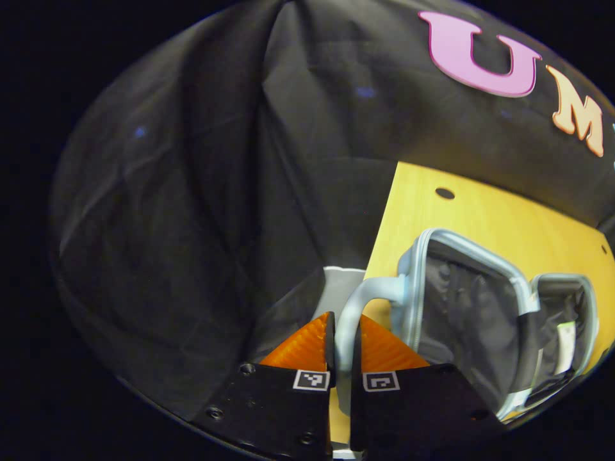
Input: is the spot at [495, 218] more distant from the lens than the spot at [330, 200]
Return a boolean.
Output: False
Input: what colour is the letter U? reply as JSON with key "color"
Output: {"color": "pink"}
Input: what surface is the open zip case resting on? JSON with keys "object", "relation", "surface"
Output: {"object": "open zip case", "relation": "on", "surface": "yellowish wooden board"}
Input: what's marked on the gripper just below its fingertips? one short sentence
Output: There are two small square black-and-white markers, one on each side.
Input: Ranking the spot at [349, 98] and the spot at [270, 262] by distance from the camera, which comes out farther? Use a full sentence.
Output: When the spot at [349, 98] and the spot at [270, 262] are compared by camera distance, the farther is the spot at [270, 262].
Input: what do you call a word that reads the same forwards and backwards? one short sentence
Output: It's called a palindrome.
